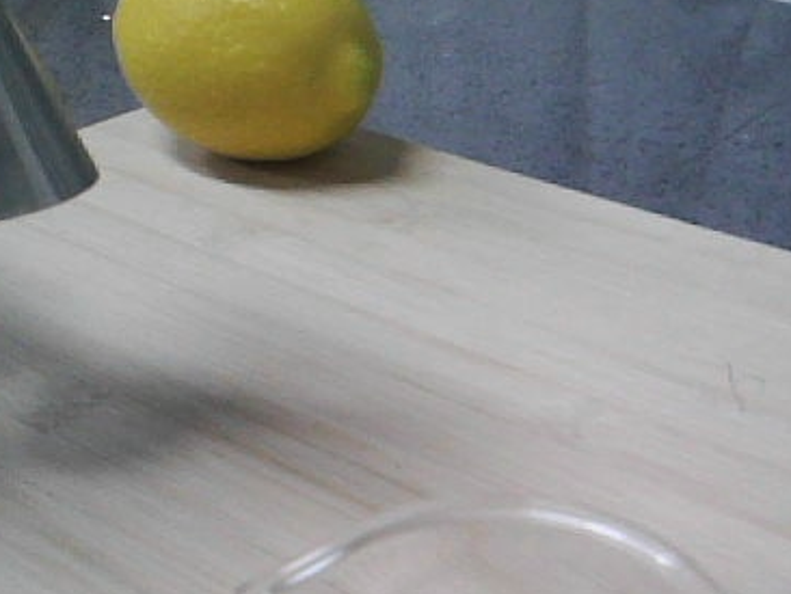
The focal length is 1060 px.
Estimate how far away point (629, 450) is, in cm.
22.1
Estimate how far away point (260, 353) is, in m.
0.249
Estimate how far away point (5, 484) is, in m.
0.209
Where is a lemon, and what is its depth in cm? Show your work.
Position in the image: (251, 48)
Opposite edges: (117, 55), (381, 55)
Span in pixels = 381 - 117 = 264 px
Real span: about 7.8 cm
Depth = focal length * real span / span in pixels = 1060 * 7.8 / 264 = 31.3 cm
